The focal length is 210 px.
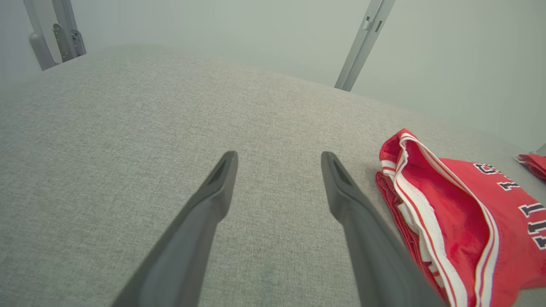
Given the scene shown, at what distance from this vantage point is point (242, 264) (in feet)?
0.486

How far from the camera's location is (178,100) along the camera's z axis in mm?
261

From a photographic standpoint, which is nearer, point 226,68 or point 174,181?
point 174,181

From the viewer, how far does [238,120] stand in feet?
0.847

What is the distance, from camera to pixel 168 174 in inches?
7.17

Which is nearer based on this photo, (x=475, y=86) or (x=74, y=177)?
(x=74, y=177)

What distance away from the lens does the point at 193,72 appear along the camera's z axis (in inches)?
12.80

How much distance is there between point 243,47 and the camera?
67.5 centimetres

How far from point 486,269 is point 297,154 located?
0.191 metres

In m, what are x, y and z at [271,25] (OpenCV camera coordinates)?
(-0.003, -0.372, 0.628)

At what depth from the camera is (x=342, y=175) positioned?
90 mm

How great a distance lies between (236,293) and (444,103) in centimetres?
97.8

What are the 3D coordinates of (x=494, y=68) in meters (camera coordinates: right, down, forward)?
(0.766, -0.276, 0.680)

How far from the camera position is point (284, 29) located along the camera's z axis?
633 millimetres

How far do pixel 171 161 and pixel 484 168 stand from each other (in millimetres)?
360

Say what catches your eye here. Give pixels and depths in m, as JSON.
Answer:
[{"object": "garment", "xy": [451, 213], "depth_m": 0.191}]

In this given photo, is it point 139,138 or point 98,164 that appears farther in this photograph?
point 139,138

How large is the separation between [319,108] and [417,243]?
8.43 inches
